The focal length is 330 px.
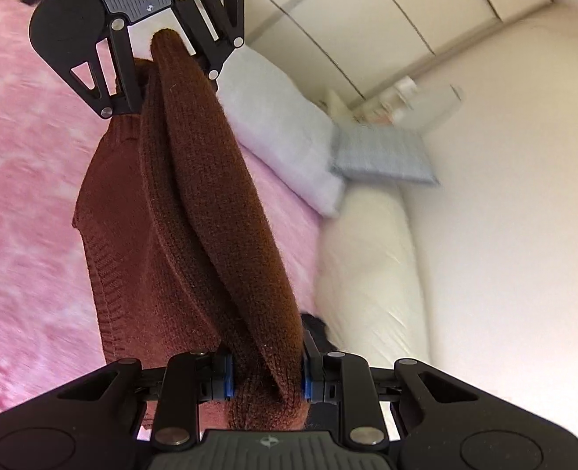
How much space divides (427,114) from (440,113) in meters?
0.100

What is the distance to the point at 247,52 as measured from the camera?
1215 millimetres

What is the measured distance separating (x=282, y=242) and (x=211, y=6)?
88.3 centimetres

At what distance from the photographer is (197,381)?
3.19 inches

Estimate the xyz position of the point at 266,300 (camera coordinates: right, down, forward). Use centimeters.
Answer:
(-0.7, 2.1, 10.5)

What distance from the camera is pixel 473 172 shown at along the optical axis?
3.936 ft

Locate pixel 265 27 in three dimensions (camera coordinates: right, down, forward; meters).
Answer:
(-0.148, -1.537, 2.053)

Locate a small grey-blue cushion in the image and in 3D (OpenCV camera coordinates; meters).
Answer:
(383, 156), at (0.371, -0.311, 1.225)

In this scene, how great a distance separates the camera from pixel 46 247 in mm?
462

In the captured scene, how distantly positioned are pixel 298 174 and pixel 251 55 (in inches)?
22.93

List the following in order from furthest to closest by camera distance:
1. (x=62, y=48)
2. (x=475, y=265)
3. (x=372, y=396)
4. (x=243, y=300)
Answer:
(x=475, y=265)
(x=62, y=48)
(x=243, y=300)
(x=372, y=396)

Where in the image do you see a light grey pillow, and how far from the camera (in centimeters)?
(278, 134), 111.0 centimeters

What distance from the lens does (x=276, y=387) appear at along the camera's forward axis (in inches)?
4.22

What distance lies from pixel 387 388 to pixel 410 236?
1.116m

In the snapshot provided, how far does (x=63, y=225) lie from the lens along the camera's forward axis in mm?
510

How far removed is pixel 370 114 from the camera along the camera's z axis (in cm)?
218.0

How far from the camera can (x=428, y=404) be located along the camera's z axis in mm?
63

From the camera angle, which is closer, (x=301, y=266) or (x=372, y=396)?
(x=372, y=396)

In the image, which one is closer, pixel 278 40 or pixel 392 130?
pixel 392 130
